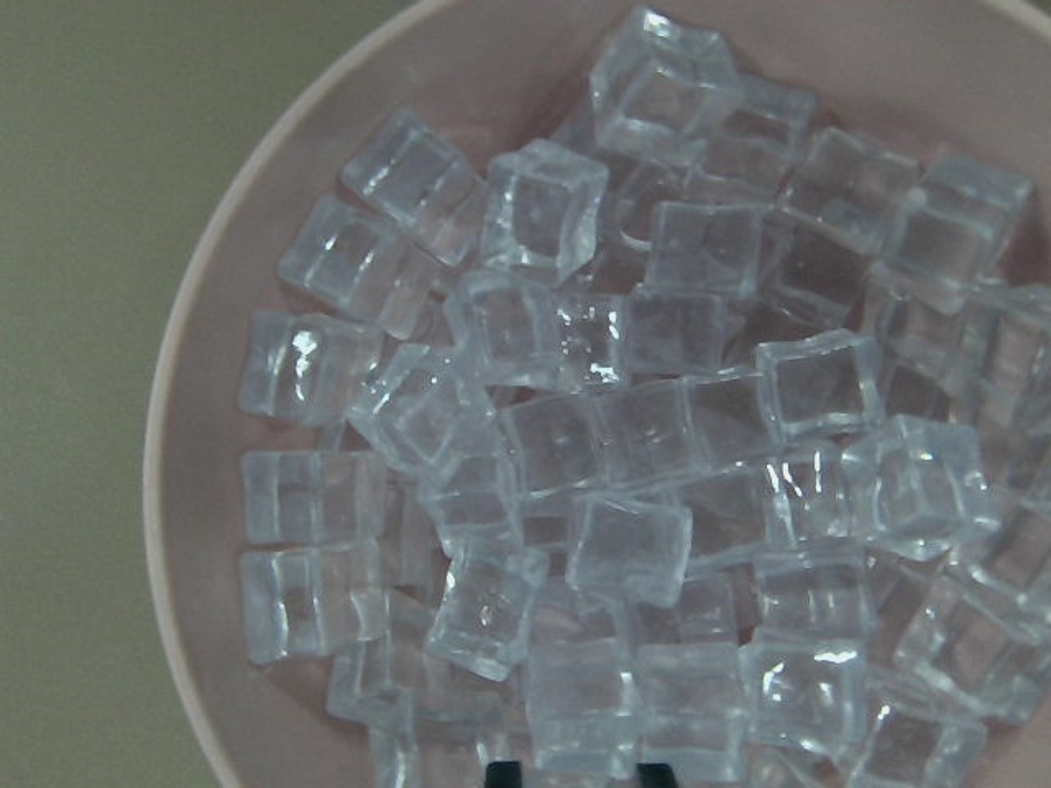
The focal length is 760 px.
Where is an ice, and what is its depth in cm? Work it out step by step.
Pixel: (307, 365)
Opposite edges: (248, 356), (364, 380)
Apparent span = √((364 − 248)² + (380 − 356)²) = 118 px
True span ≈ 2.5 cm
Depth = focal length × true span / apparent span = 760 × 2.5 / 118 = 16.1 cm
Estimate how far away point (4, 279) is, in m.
0.25
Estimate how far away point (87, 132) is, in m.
0.25
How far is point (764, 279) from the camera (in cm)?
18.4
